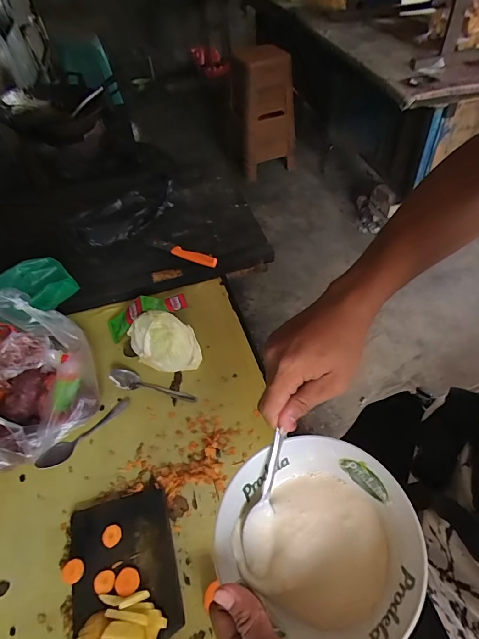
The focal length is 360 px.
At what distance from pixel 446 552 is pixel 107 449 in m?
0.520

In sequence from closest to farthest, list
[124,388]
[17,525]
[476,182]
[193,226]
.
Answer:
[476,182] → [17,525] → [124,388] → [193,226]

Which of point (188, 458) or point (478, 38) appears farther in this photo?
point (478, 38)

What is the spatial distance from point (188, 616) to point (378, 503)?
1.135ft

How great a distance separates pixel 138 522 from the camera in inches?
21.48

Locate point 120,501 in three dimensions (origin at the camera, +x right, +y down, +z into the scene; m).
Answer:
(-0.185, 0.283, 0.566)

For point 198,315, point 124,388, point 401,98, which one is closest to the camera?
point 124,388

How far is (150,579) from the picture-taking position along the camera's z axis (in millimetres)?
504

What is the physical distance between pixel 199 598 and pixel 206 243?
764mm

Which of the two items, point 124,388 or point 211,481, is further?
point 124,388

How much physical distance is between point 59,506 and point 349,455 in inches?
19.70

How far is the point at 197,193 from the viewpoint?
1.172 metres

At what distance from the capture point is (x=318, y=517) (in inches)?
12.76

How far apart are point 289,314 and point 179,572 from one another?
1.542 metres

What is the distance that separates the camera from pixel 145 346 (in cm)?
70.8

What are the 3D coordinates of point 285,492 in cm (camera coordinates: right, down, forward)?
(4.3, 16.1, 33.9)

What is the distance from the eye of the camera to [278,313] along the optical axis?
6.389 feet

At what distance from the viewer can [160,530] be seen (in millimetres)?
540

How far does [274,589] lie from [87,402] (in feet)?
1.503

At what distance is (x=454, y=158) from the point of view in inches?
14.76

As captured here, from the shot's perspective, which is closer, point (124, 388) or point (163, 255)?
point (124, 388)

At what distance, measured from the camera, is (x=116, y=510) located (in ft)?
1.821

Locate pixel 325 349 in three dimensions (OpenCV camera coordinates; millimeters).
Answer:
(73, 25, 306)
